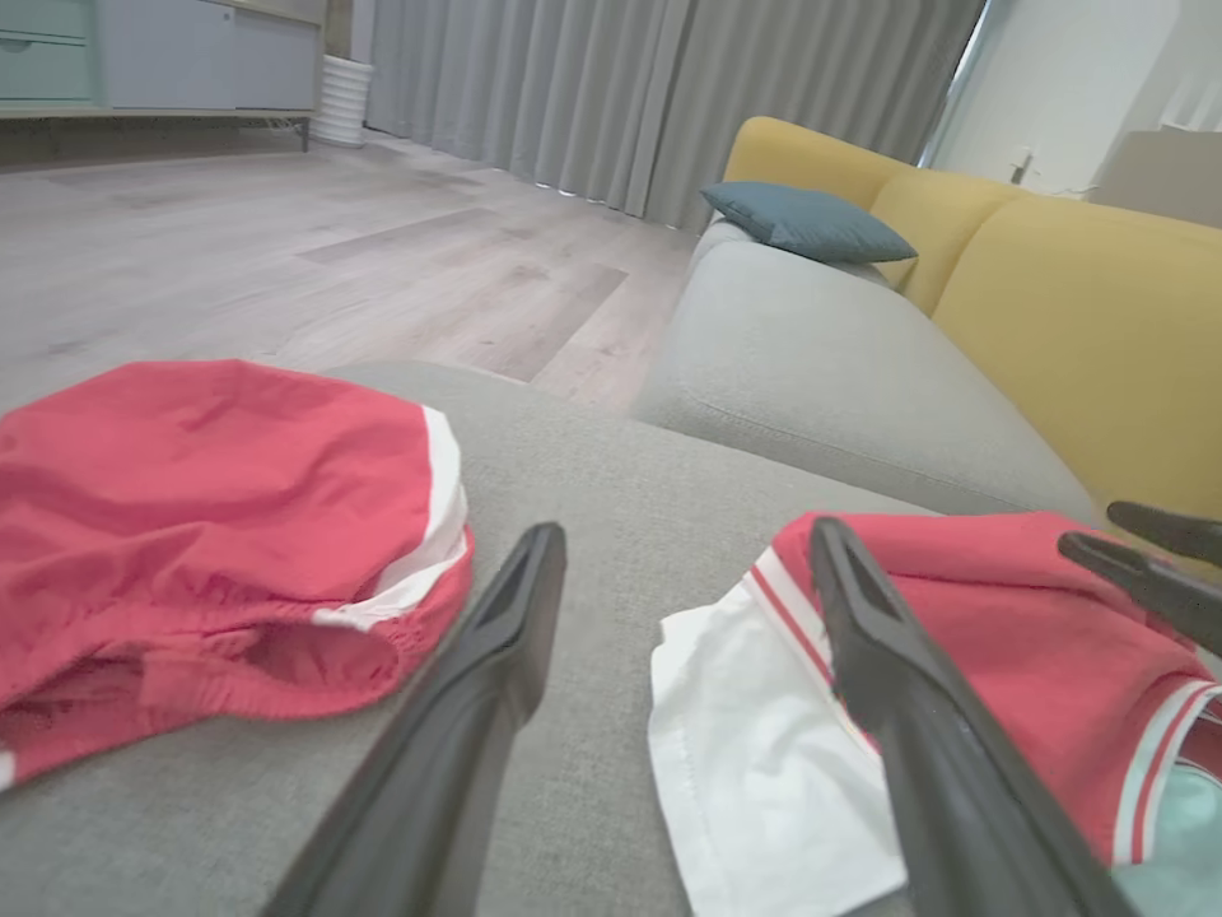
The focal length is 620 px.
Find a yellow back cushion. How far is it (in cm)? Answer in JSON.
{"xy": [1218, 361], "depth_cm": 67.8}
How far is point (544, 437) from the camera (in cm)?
41.5
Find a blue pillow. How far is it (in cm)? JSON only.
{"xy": [800, 220], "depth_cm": 163.0}
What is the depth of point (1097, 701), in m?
0.248
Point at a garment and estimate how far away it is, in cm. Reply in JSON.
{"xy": [182, 558], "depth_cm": 20.7}
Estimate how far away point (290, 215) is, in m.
1.797
